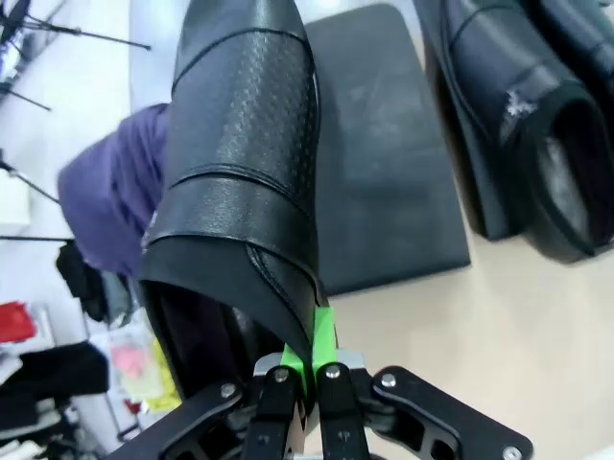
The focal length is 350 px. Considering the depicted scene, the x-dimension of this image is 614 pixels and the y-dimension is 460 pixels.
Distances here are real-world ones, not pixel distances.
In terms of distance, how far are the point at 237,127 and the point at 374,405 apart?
10.6 cm

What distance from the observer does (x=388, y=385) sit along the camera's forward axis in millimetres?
97

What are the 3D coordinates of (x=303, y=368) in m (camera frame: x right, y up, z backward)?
(-0.002, -0.045, -0.112)

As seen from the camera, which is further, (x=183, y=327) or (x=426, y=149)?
(x=426, y=149)

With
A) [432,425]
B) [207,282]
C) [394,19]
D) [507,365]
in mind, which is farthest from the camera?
[507,365]

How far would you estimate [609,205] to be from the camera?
0.597ft

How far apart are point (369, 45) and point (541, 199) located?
0.635 feet

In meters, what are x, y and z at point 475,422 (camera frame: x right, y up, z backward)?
(0.045, -0.051, -0.077)

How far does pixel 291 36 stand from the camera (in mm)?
143

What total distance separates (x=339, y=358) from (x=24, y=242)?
108.53 inches

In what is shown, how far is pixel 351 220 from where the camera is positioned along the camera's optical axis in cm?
31.1

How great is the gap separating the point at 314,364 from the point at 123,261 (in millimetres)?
902

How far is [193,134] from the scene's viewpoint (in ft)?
0.409

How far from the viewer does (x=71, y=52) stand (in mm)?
1816

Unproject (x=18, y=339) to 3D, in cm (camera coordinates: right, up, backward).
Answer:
(-103.0, -36.6, -87.2)

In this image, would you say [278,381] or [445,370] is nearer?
[278,381]

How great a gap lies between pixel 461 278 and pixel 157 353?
4.389ft

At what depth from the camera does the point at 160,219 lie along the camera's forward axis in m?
0.113

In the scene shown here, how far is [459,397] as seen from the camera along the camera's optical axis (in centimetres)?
35.0

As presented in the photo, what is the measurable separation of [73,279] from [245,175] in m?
1.699

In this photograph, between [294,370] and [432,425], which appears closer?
[432,425]

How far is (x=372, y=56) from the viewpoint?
0.904 feet

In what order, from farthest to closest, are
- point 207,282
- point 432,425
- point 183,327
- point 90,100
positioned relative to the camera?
point 90,100 > point 183,327 > point 207,282 > point 432,425
